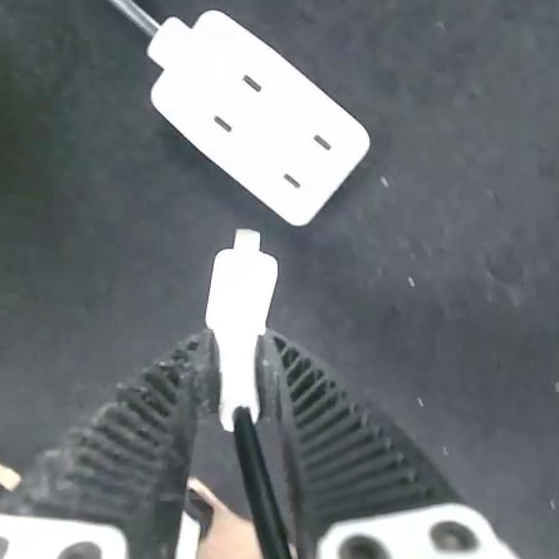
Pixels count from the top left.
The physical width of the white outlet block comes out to 3cm.
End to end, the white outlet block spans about 6cm.
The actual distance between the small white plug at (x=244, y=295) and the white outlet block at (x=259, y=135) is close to 4cm.
